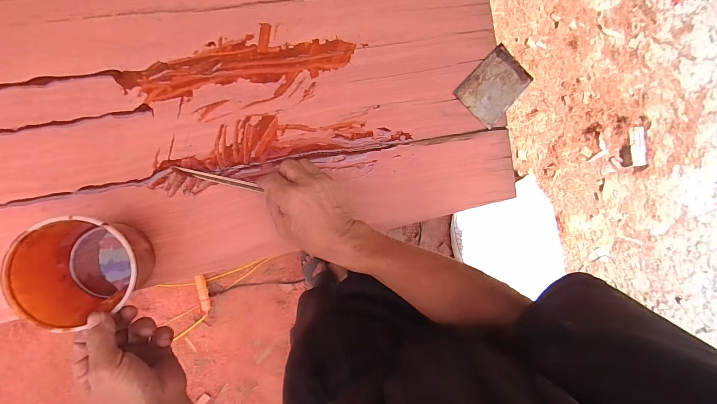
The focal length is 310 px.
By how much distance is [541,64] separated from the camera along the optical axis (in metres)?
1.612

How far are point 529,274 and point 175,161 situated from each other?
1863 millimetres

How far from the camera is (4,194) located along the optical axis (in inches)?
14.69

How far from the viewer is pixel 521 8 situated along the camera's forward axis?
164.1cm

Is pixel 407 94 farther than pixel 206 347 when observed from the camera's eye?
No

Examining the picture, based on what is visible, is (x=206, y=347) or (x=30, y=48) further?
(x=206, y=347)

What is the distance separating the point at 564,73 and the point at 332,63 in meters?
1.730

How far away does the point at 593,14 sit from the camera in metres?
1.744

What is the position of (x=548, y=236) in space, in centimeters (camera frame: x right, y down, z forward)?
(101.2, 18.2, 164.3)

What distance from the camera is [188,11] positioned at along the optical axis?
40.6cm

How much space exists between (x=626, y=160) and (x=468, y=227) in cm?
87.9

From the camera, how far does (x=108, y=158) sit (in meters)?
0.382

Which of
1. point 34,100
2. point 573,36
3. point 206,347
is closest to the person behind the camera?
point 34,100

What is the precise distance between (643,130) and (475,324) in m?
1.981

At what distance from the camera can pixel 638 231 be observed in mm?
1686

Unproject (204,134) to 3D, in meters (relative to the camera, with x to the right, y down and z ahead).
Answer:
(-0.202, -0.089, 0.404)

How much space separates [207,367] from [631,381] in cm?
146.7

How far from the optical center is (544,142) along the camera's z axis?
156.3 cm

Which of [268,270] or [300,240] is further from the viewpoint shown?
[268,270]

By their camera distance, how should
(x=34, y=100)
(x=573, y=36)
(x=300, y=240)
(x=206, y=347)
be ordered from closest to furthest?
(x=300, y=240) < (x=34, y=100) < (x=206, y=347) < (x=573, y=36)

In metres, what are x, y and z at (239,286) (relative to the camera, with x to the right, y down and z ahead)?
(-0.510, 0.362, 1.315)

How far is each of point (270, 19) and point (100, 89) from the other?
23.5cm

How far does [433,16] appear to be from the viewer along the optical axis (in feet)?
1.495
